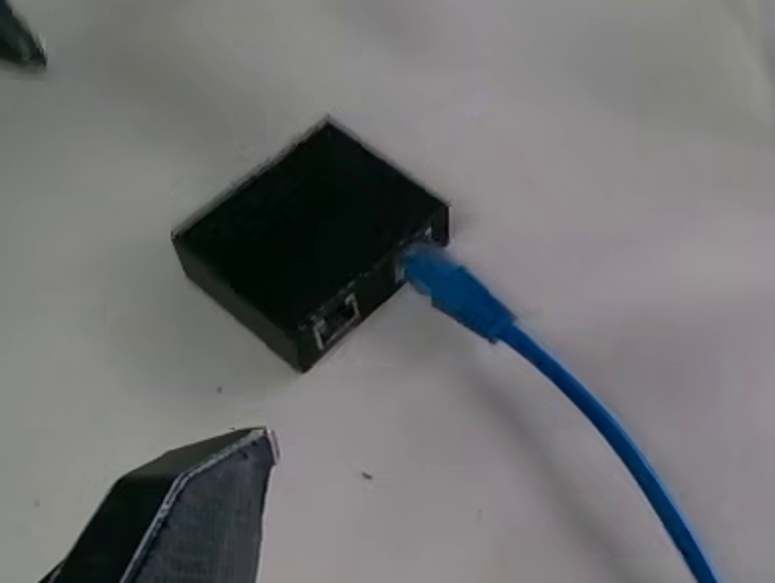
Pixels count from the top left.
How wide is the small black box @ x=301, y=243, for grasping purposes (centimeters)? I'd say 5.6 centimeters.
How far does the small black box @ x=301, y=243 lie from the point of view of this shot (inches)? It's about 7.7 inches away.
